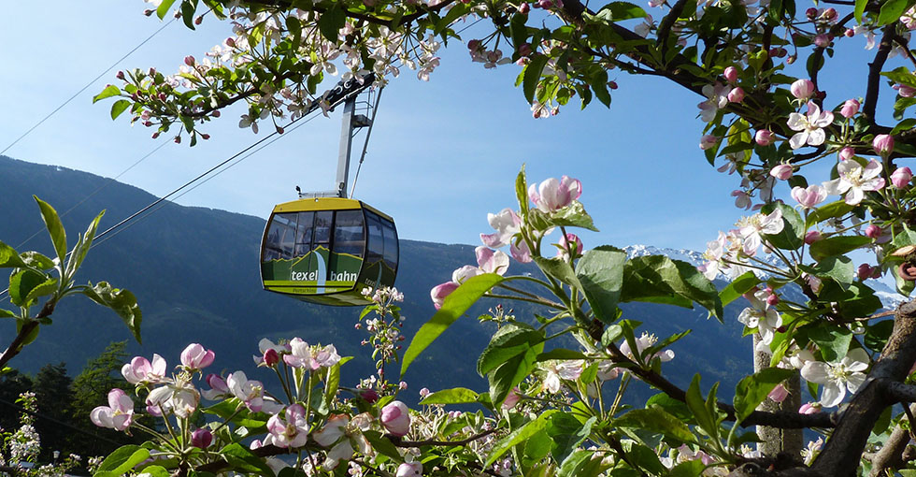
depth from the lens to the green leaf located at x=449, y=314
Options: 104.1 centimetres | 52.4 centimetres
52.4 centimetres

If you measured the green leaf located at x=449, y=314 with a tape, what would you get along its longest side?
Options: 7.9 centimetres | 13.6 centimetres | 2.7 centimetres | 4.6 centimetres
7.9 centimetres

